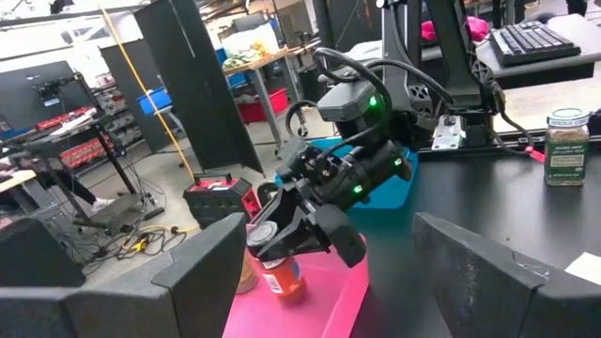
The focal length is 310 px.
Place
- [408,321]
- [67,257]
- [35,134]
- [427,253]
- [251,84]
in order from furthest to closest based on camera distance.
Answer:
1. [251,84]
2. [35,134]
3. [67,257]
4. [408,321]
5. [427,253]

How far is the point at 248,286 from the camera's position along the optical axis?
439mm

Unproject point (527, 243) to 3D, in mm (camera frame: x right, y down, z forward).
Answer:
(278, 89, 373)

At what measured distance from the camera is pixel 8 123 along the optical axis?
7.598 feet

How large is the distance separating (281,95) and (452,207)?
3160 mm

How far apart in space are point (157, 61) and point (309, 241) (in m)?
3.273

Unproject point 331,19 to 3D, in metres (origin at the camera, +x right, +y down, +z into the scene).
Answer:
(0.094, -0.517, 1.026)

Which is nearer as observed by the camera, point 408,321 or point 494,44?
point 408,321

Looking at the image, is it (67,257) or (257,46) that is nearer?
(67,257)

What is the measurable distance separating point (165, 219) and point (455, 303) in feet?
9.909

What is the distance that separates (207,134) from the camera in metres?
3.218

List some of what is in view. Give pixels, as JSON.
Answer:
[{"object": "pink tray", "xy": [328, 300]}]

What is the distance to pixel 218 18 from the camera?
4.818 metres

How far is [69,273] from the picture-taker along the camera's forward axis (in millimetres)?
2149

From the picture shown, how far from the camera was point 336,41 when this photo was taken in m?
1.074

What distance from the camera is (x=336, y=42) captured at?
42.30 inches

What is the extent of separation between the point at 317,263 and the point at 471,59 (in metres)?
0.408

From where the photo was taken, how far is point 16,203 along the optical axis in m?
2.334
